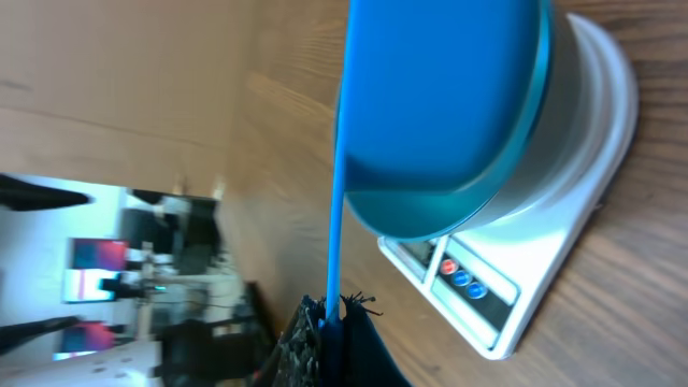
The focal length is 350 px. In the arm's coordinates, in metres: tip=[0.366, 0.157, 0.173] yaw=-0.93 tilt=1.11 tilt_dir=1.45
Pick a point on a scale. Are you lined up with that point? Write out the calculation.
Scale: pixel (481, 270)
Where the gripper would land if lowered straight down: (612, 298)
Gap right in the picture ≈ -0.069 m
Gap up in the picture ≈ 0.016 m
Picture right, in the arm's axes = (cos(yaw), sin(yaw)) = (cos(-0.93), sin(-0.93)) = (0.598, -0.802)
Picture up, in the arm's axes = (-sin(yaw), cos(yaw)) = (0.802, 0.598)
Move = gap right * picture right + gap up * picture up = -0.069 * (0.598, -0.802) + 0.016 * (0.802, 0.598) = (-0.028, 0.065) m
Goal = tip + move = (0.366, 0.157) + (-0.028, 0.065) = (0.338, 0.222) m
Distance to move = sqrt((-0.028)^2 + 0.065^2) = 0.071 m
Lined up (within 0.02 m)? 0.071 >= 0.02, so no
